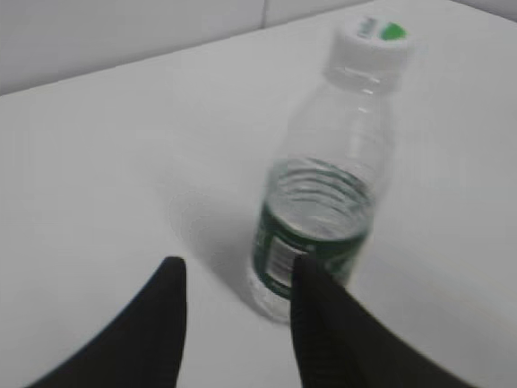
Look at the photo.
### Which image half, right or left, should the arm drop a lid in so it shares a side with the cap at pixel (373,47)?
right

### Viewing this photo on a small screen that starts at the top and scrolls down, which of the bottle at pixel (324,201) or the cap at pixel (373,47) comes into view first?
the cap

### Would you disagree or agree that, from the camera's view, the bottle at pixel (324,201) is not on the gripper's right?
disagree

### Looking through the wrist camera, on which side of the gripper would you find the bottle at pixel (324,201): right or left?
right

